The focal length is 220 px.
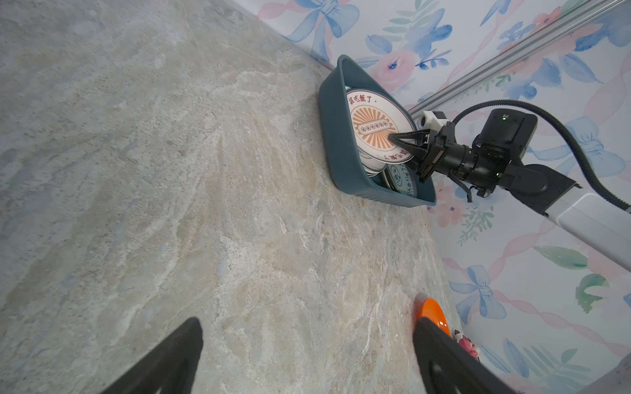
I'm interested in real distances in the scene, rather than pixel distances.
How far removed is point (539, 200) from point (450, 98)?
49.6 cm

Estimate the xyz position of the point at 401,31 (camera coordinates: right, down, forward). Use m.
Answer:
(0.202, -0.353, 0.490)

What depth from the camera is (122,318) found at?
16.1cm

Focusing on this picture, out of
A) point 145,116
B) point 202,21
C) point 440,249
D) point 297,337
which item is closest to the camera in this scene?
point 145,116

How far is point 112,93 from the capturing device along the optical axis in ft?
0.641

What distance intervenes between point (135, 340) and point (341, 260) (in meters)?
0.258

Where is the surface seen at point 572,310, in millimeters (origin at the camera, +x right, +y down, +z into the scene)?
(630, 246, 529)

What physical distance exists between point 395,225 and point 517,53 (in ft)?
1.863

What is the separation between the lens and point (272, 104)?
0.336 metres

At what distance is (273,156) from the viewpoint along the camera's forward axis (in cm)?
30.9

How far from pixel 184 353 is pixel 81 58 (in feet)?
0.807

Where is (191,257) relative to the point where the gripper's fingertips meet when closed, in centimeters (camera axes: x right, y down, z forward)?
(-11.0, -0.2, 10.8)

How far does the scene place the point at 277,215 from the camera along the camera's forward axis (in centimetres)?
28.5

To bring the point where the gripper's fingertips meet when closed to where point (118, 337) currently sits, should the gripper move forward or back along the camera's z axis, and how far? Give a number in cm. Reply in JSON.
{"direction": "forward", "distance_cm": 6.2}

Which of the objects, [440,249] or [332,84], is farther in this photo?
[440,249]

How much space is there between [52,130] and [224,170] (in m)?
0.129

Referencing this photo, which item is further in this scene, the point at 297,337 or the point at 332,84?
the point at 332,84

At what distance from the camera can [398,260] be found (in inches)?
19.03

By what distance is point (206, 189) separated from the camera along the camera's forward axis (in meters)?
0.230

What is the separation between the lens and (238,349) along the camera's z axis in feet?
0.689

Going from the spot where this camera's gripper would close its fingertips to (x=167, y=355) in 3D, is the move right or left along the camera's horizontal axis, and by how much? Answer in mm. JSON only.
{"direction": "left", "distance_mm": 47}

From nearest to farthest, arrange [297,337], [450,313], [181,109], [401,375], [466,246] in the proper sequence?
[181,109], [297,337], [401,375], [450,313], [466,246]

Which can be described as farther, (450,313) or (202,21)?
(450,313)

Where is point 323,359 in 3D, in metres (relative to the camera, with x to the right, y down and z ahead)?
(0.016, 0.185, 0.274)

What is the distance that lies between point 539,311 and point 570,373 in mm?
132

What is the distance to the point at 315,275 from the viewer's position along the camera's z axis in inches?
11.91

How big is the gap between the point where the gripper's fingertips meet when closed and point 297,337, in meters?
0.190
